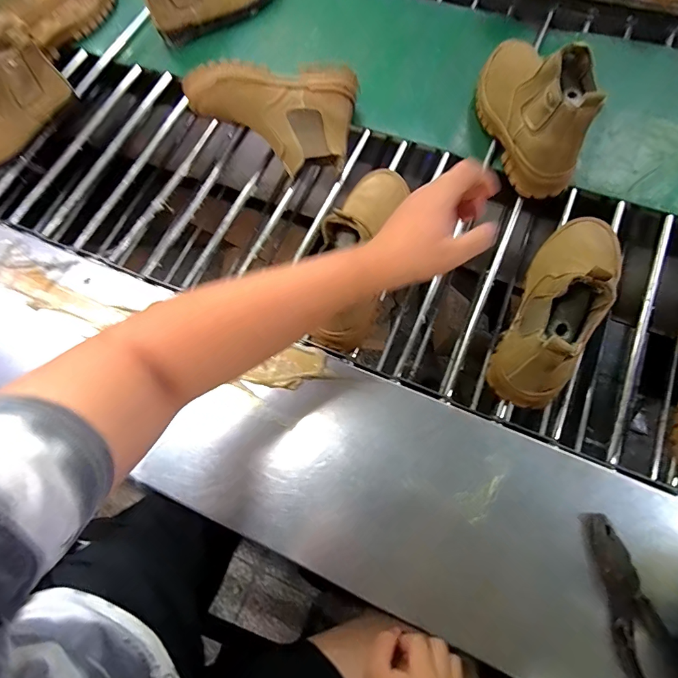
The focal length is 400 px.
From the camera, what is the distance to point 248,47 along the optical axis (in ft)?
2.726

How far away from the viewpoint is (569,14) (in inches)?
30.52

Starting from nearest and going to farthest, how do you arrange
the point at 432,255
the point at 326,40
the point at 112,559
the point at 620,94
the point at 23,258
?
the point at 432,255
the point at 112,559
the point at 23,258
the point at 620,94
the point at 326,40

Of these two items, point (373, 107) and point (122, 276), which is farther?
point (373, 107)

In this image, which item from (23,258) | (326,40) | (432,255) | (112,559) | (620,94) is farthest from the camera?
(326,40)

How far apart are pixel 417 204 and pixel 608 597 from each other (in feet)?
1.481

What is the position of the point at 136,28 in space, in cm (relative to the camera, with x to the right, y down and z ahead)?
(-44.8, -68.7, 87.7)

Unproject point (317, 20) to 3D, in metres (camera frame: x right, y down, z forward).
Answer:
(-0.045, -0.665, 0.828)

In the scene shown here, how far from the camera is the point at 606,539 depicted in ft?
1.399

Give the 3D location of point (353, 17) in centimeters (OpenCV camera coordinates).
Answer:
(3.1, -67.9, 83.8)

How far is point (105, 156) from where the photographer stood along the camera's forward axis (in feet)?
2.460

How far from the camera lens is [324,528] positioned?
46.4cm

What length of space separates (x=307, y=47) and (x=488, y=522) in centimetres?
90.6

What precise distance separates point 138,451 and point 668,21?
111.9 cm

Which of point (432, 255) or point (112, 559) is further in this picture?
point (112, 559)

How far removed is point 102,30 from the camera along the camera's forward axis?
0.881 meters

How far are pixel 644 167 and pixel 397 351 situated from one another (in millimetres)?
784

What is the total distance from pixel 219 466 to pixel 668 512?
52.2 centimetres

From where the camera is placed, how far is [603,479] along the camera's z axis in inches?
17.99

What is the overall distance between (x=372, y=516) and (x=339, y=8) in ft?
3.257

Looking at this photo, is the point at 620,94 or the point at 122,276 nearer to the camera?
the point at 122,276

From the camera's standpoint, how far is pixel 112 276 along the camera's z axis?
25.09 inches

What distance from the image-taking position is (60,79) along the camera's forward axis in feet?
2.423
